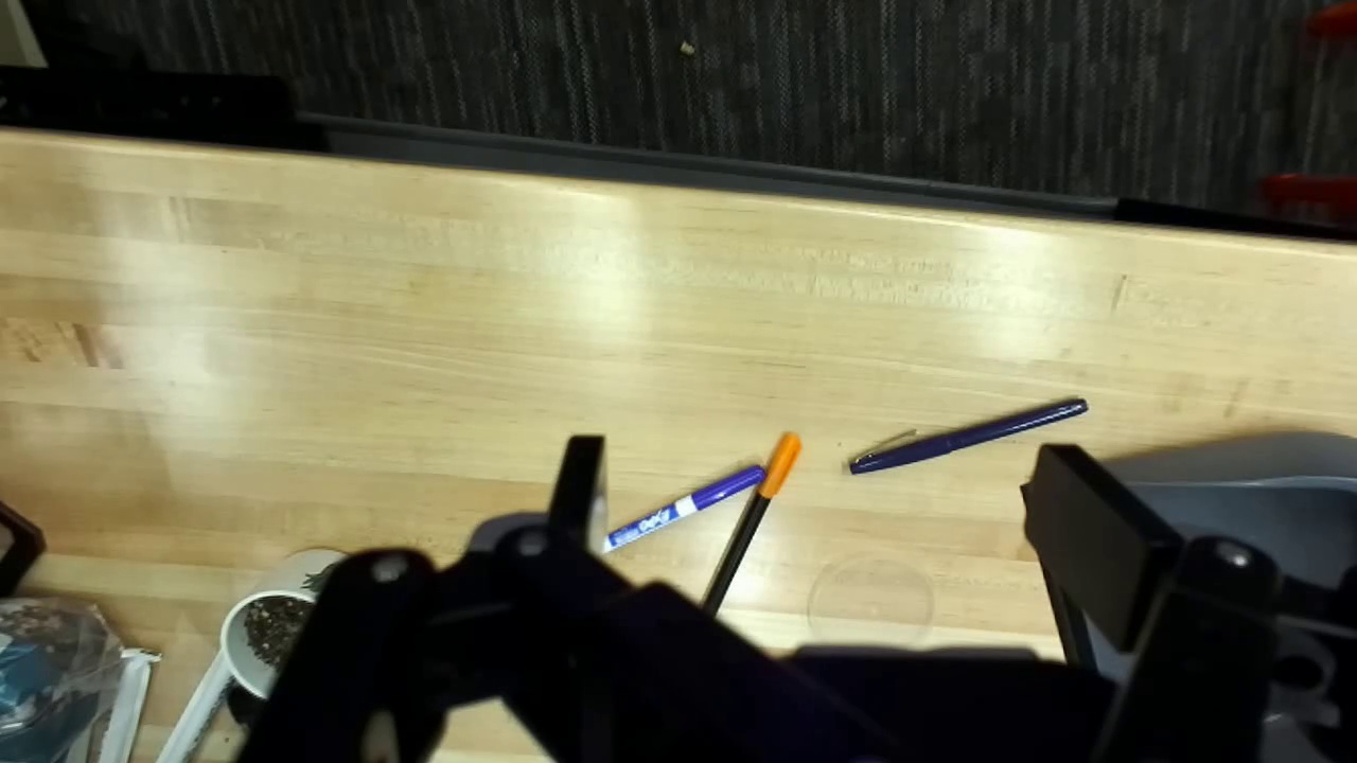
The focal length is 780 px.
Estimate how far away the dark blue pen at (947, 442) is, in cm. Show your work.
Physical size ≈ 14.2 cm
Edges: (849, 469), (1087, 405)
Apparent size = √((1087 − 849)² + (469 − 405)²) = 246 px
Distance from the camera = focal length × physical size ÷ apparent size = 780 × 14.2 ÷ 246 = 45.0 cm
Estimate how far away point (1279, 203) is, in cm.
132.0
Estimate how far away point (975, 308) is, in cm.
44.3
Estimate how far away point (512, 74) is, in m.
1.268
